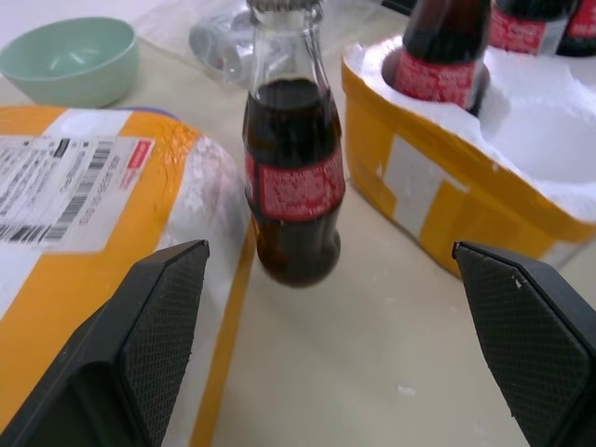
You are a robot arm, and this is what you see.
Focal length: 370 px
farther target (the surface at (172, 399), the surface at (104, 169)): The surface at (104, 169).
camera depth of the surface at (520, 332): 7.3 centimetres.
camera-to-surface at (424, 58) distance: 20.2 centimetres.
the surface at (298, 347) observed depth: 21.1 centimetres.
